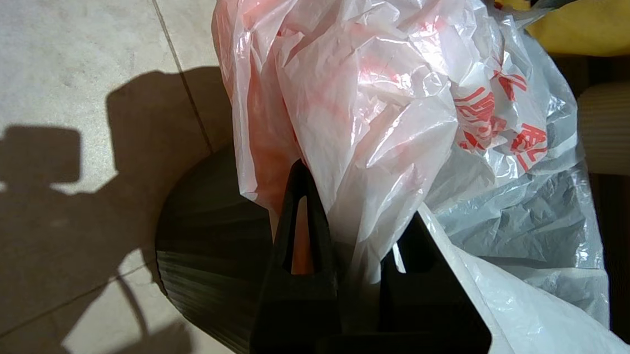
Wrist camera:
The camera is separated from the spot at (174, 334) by 38.0 cm.
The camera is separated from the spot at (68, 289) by 32.8 cm.
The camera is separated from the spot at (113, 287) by 34.8 cm.
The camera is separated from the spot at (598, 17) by 48.7 cm.
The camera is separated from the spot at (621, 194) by 81.2 cm.
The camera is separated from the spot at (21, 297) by 31.0 cm.
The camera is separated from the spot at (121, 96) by 34.4 cm.
